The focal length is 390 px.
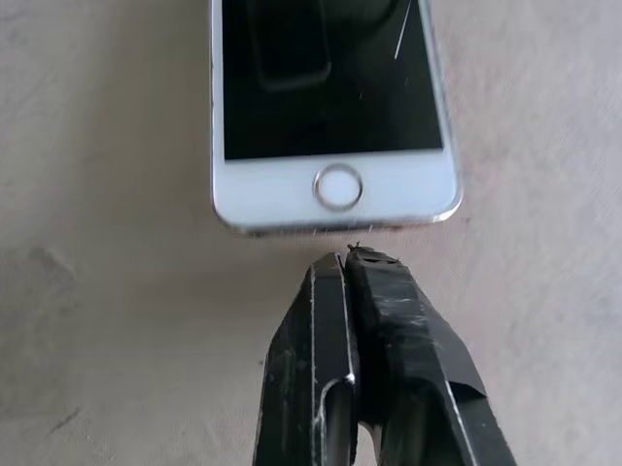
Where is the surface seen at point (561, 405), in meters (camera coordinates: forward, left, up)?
(0.102, -0.068, -0.046)

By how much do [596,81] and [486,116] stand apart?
3.5cm

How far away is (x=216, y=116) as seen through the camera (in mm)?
91

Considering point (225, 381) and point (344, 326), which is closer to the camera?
point (344, 326)

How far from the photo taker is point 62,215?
0.339 feet

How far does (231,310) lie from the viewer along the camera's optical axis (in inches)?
3.88

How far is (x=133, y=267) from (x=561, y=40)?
141 mm

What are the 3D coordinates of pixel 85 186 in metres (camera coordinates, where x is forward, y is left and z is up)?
(0.104, 0.060, 0.013)

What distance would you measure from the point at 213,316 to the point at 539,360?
88mm

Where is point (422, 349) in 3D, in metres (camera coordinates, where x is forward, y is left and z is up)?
(0.058, -0.018, -0.018)

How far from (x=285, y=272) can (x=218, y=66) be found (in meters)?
0.054

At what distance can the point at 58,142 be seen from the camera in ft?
0.347

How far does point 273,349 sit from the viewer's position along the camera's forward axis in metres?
0.064

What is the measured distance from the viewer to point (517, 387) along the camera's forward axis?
102 millimetres

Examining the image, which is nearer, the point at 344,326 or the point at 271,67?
the point at 344,326

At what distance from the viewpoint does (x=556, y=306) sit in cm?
10.5

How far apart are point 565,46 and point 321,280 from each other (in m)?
0.106

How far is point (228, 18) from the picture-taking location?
3.75 inches

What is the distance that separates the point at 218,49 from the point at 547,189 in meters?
0.099

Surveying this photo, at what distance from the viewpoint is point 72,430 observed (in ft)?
0.319
